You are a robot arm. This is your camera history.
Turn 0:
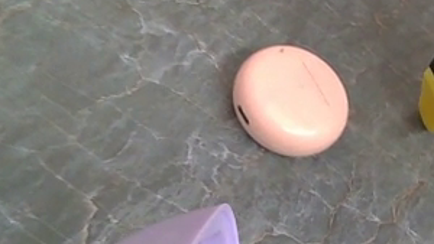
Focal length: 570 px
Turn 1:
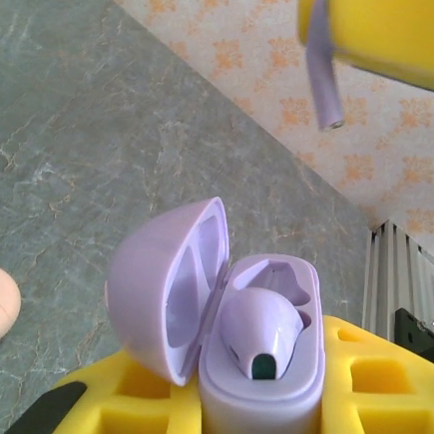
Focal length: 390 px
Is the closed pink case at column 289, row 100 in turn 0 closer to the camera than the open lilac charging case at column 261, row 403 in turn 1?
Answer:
Nope.
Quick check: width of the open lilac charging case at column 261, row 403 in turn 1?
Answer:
4.0 centimetres.
